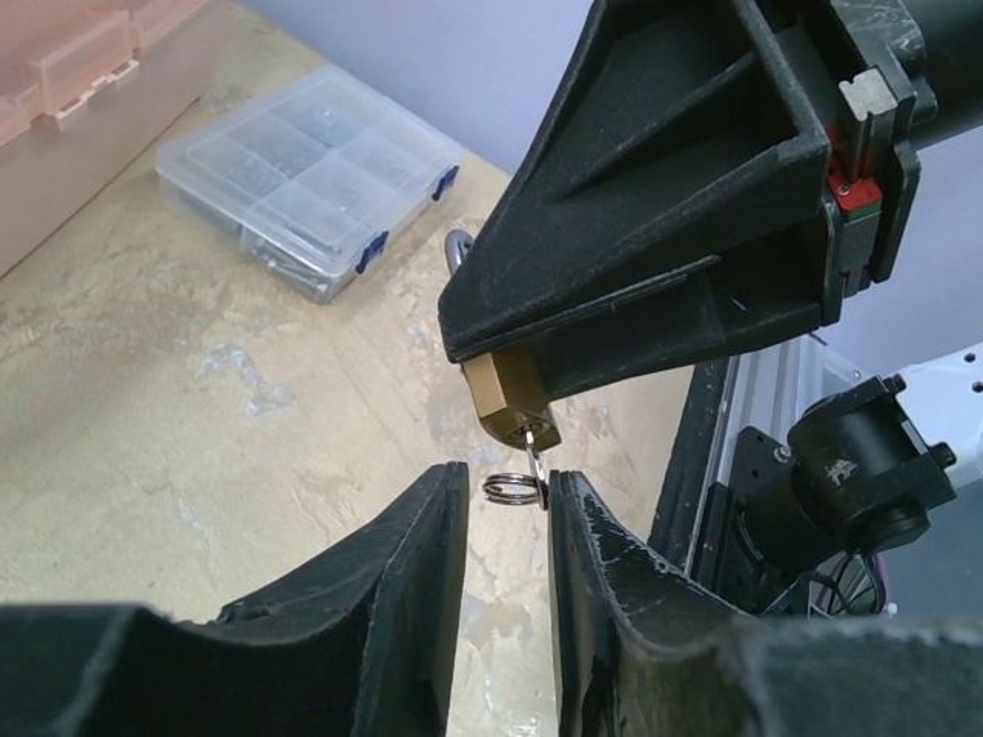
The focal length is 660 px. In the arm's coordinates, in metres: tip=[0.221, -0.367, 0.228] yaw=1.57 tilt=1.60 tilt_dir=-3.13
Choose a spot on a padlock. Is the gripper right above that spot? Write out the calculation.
Padlock: pixel (510, 403)
Where the gripper would land: (332, 735)
Error right in the picture ≈ -0.006 m, after correcting for the viewing angle (in raw pixels, the point is right of the landing spot)
Error up in the picture ≈ 0.008 m
Picture right, in the arm's axes = (cos(yaw), sin(yaw)) = (cos(1.57), sin(1.57)) = (0.001, 1.000)
Picture up, in the arm's axes = (-sin(yaw), cos(yaw)) = (-1.000, 0.001)
Move = error right × picture right + error up × picture up = -0.006 × (0.001, 1.000) + 0.008 × (-1.000, 0.001) = (-0.008, -0.006) m
Goal = tip + move = (0.221, -0.367) + (-0.008, -0.006) = (0.213, -0.373) m
Length of the move = √((-0.008)² + (-0.006)²) = 0.010 m
Lined up (within 0.02 m)? 0.010 < 0.02, so yes
